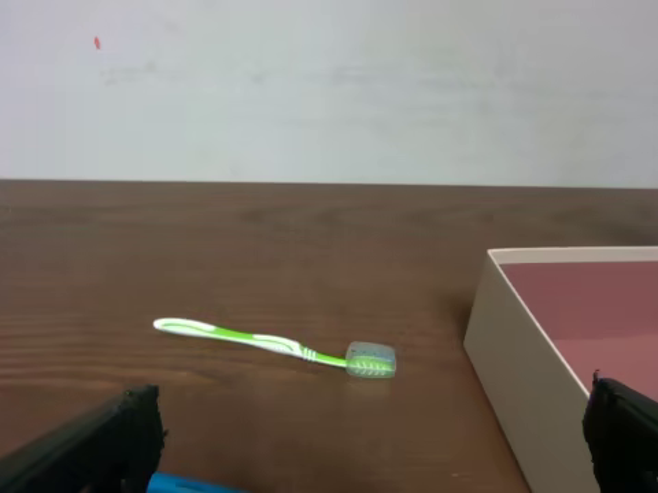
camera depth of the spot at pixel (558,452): 206mm
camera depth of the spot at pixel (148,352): 341mm
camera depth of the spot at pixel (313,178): 618mm
